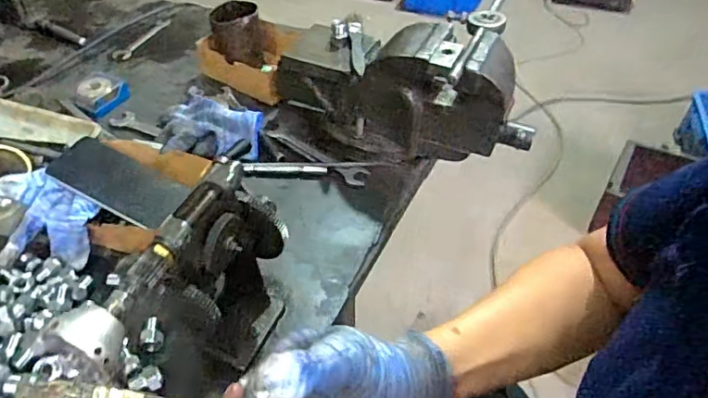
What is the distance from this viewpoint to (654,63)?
211.5 centimetres

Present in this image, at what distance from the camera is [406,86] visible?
672mm

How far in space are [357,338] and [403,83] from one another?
429 mm

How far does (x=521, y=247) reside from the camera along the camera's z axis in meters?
1.436

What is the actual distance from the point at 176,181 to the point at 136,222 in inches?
3.33

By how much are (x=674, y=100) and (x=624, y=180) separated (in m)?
0.767

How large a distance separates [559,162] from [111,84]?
1.376 m

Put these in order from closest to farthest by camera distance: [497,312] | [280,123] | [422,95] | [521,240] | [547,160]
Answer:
1. [497,312]
2. [422,95]
3. [280,123]
4. [521,240]
5. [547,160]

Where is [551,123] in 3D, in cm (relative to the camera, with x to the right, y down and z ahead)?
(65.6, -25.2, 186.2)

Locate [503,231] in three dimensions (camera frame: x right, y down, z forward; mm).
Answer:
(399, 89, 1486)

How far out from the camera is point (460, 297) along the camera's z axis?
1.323 metres

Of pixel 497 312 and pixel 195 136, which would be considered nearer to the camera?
pixel 497 312

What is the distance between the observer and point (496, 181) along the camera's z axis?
1.727 metres

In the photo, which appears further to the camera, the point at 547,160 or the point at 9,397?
the point at 547,160

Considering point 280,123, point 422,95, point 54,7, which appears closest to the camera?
point 422,95

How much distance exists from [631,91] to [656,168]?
691 mm

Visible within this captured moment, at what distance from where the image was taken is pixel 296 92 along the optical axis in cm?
74.5

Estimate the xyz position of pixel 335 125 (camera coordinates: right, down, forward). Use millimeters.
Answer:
(-27, -101, 738)

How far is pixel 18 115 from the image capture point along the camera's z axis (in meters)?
0.689

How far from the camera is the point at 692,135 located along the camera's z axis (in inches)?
63.88

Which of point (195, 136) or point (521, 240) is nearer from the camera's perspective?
point (195, 136)

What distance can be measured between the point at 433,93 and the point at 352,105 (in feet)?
0.345

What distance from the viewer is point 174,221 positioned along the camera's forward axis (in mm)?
394
